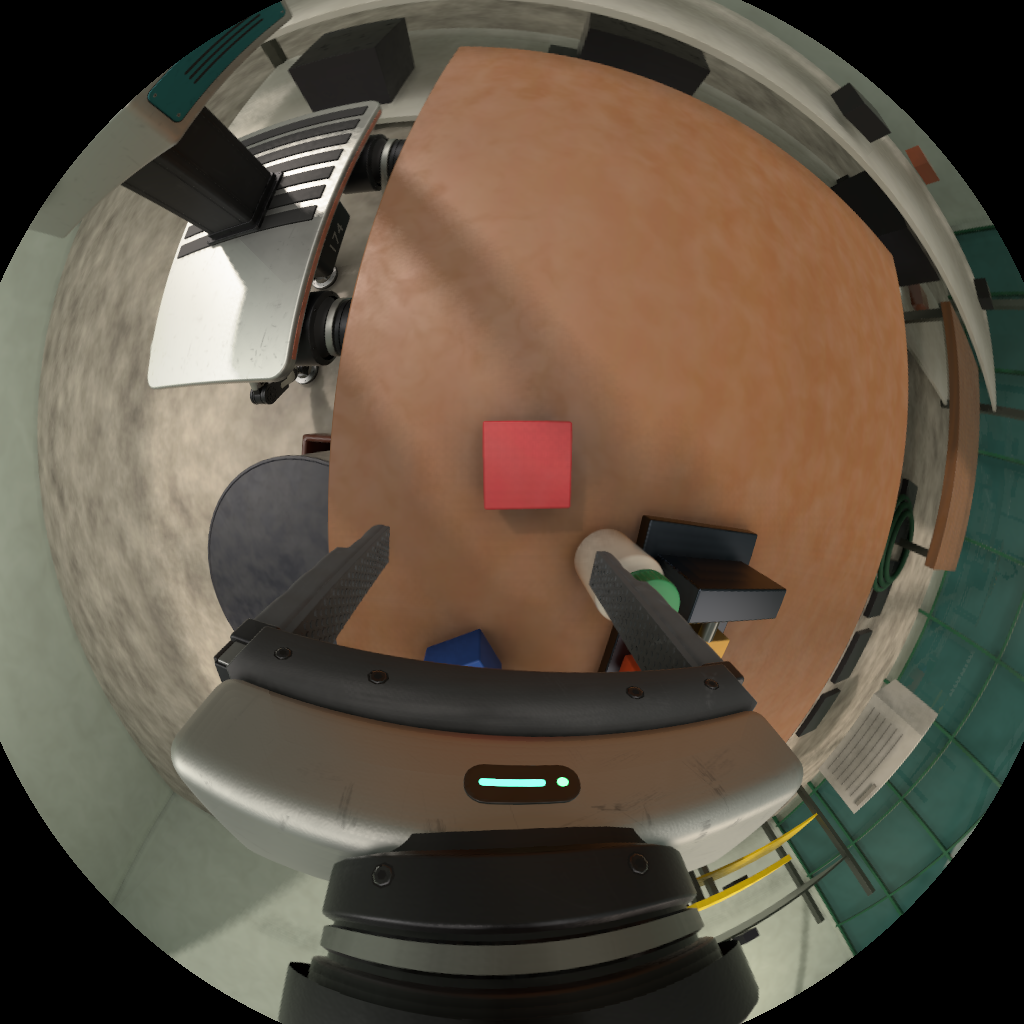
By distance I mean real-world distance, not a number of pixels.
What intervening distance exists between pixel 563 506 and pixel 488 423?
0.249 feet

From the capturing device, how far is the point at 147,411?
2.798 ft

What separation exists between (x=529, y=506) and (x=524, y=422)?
0.186 ft

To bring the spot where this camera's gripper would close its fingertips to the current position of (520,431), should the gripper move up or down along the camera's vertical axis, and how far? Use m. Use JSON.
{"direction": "up", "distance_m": 0.081}

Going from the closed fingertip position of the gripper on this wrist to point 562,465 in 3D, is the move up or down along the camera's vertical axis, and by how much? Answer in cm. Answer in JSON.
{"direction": "up", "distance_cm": 5.9}

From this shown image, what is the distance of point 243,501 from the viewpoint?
48.2cm

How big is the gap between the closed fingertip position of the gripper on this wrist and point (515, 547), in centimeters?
8.5

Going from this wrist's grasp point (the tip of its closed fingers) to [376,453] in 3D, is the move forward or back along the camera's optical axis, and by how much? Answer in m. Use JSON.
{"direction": "forward", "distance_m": 0.055}

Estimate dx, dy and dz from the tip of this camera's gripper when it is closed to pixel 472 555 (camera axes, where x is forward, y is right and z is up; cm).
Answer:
(8.2, -2.2, -0.9)

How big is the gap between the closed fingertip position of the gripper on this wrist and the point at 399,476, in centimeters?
11.7

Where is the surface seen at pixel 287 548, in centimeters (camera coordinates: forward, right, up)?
(50.9, -40.0, -6.5)

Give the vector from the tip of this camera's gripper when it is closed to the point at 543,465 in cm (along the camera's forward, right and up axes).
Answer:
(1.7, 3.3, 5.9)

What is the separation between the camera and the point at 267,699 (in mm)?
46

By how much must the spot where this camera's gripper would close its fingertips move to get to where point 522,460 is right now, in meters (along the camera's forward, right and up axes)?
(0.016, 0.019, 0.062)

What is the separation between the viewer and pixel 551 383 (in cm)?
25.8

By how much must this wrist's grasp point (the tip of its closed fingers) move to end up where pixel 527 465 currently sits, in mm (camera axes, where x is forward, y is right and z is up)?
(17, 22, 59)

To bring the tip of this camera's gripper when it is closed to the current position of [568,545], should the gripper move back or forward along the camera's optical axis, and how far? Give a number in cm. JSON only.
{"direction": "forward", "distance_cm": 8.6}

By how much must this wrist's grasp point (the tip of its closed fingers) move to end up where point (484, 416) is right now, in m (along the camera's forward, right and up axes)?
(0.055, -0.010, 0.104)

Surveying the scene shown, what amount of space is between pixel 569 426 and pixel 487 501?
0.075m

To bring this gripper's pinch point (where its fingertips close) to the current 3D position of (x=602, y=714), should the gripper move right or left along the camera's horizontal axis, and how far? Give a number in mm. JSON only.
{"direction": "right", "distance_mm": 31}
